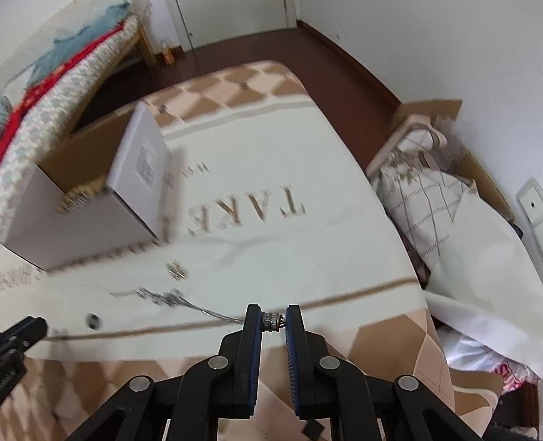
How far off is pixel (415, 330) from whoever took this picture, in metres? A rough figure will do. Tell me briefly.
Looks like 0.14 m.
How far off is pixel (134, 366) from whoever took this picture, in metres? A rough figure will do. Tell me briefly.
Looks like 0.15 m.
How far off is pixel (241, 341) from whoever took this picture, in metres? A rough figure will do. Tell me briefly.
Looks like 0.08 m.
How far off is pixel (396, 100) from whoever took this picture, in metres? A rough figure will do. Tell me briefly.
Looks like 0.88 m.
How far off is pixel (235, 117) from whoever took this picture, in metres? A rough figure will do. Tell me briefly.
Looks like 0.28 m.
